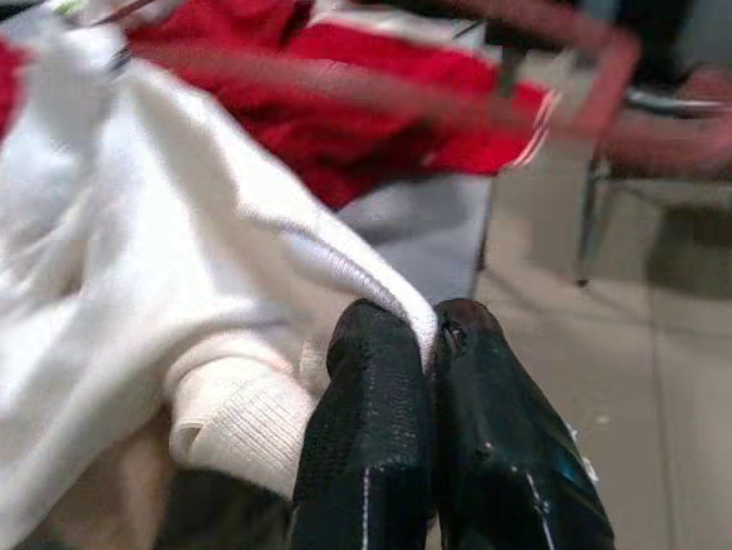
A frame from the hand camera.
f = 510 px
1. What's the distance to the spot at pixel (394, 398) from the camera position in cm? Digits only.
6.4
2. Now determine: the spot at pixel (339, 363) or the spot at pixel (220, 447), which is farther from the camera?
spot at pixel (220, 447)
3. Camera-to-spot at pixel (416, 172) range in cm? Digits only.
35.1
